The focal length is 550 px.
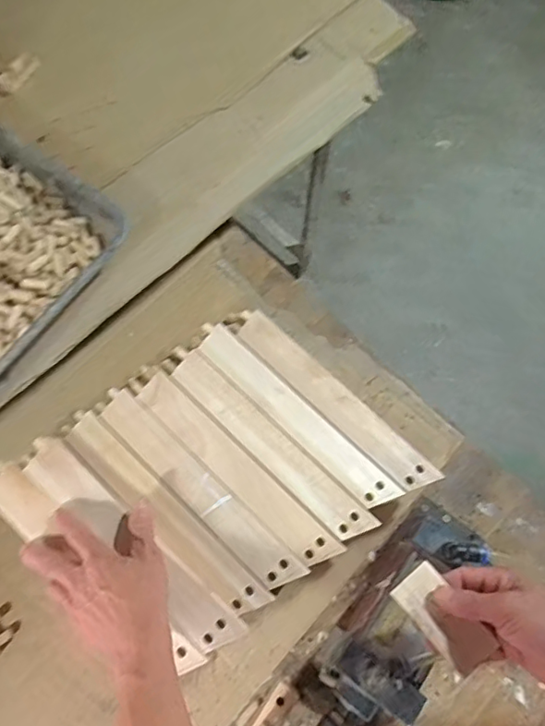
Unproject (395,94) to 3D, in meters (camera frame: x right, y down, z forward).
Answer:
(0.351, -0.764, 1.578)

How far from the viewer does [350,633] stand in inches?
22.95

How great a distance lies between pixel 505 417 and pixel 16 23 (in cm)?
132.6

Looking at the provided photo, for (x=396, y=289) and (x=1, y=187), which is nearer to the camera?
(x=1, y=187)

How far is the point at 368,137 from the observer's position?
1.607 meters

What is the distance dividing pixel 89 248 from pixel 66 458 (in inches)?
10.07

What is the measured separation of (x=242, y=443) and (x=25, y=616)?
1.045 feet

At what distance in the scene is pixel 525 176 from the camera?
60.87 inches

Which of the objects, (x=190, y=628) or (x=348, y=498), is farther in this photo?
(x=348, y=498)

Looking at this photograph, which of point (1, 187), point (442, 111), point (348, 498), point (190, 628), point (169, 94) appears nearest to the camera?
point (190, 628)

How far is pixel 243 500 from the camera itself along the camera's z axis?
60.8 cm

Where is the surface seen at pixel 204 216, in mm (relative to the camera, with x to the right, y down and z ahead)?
(-88, -191, 722)

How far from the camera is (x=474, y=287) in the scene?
4.872ft

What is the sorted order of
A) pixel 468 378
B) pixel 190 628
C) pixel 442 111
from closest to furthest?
pixel 190 628
pixel 468 378
pixel 442 111

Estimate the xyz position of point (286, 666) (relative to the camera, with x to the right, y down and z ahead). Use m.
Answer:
(0.016, 0.346, 0.631)

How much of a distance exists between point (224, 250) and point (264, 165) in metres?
0.128

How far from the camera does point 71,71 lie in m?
0.771

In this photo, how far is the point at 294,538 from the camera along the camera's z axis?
0.599 meters

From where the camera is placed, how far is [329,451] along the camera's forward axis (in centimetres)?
62.6

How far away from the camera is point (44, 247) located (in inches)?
25.78

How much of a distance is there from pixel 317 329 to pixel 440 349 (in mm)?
796

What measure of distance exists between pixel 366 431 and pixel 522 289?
3.569 ft

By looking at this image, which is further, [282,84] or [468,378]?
[468,378]
